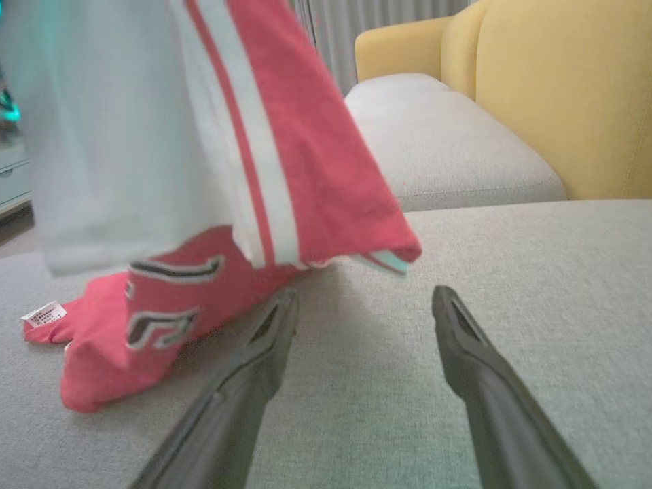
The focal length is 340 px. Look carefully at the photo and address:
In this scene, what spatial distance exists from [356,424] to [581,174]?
1.927 ft

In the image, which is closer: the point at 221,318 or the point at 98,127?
the point at 98,127

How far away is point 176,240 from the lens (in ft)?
0.441

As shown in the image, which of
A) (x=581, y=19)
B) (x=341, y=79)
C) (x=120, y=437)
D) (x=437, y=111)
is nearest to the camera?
(x=120, y=437)

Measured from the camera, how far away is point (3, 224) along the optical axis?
206.1cm

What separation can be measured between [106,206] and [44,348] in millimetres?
227

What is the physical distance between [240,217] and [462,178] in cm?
49.8

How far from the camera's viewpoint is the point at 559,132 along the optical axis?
59.9 cm

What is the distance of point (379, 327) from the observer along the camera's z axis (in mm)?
218

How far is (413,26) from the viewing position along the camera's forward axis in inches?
94.47

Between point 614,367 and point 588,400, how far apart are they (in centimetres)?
3.0

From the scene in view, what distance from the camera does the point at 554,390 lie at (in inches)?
6.19

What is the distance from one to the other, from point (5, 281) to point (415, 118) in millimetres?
882

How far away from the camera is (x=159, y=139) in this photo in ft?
0.418

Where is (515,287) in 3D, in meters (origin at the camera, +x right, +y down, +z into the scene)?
(0.139, 0.031, 0.231)

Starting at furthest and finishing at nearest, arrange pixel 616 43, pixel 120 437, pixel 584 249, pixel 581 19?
pixel 581 19 → pixel 616 43 → pixel 584 249 → pixel 120 437

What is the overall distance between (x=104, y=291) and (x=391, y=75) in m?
2.712

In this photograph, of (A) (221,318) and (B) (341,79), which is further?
(B) (341,79)

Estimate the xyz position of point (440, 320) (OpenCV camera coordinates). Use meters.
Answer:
(0.032, 0.021, 0.089)

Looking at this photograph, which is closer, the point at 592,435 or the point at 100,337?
the point at 592,435

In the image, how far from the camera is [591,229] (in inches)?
11.32

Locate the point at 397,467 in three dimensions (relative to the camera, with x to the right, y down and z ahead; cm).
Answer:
(3.3, 10.3, 14.4)

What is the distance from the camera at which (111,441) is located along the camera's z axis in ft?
0.621
